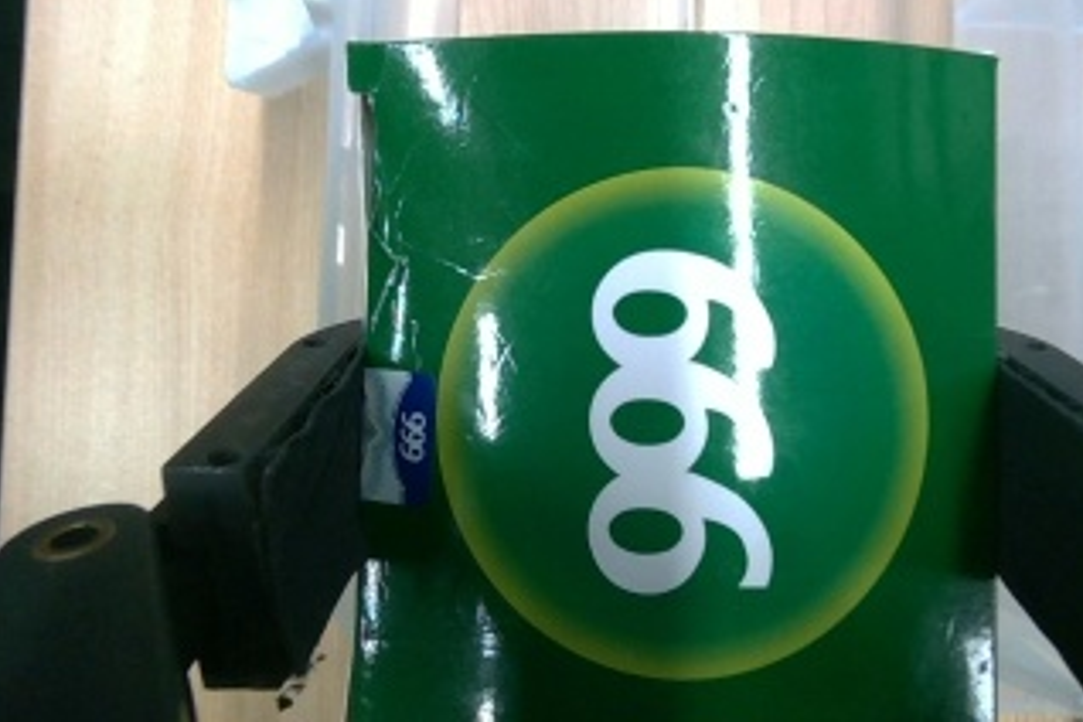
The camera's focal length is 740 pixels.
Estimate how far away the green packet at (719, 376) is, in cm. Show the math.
Actual size ≈ 6.9 cm
Edges: (372, 376), (989, 376)
Size in the image = 989 − 372 = 617 px
Depth = focal length × actual size / size in the image = 740 × 6.9 / 617 = 8.3 cm
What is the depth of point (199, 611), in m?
0.066
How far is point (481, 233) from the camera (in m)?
0.079
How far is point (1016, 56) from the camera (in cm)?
25.0
